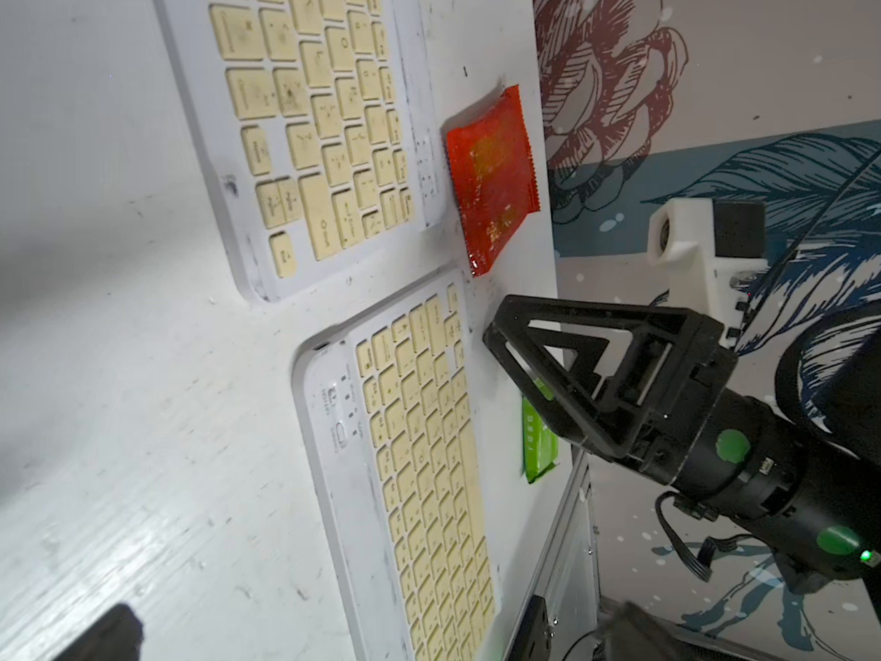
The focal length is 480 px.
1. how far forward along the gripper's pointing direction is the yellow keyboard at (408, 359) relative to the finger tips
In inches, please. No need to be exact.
6 inches in the pointing direction.
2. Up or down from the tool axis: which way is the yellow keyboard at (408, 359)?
The gripper should go down.
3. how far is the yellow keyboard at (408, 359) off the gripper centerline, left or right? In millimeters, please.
Roughly 20 millimeters to the right.
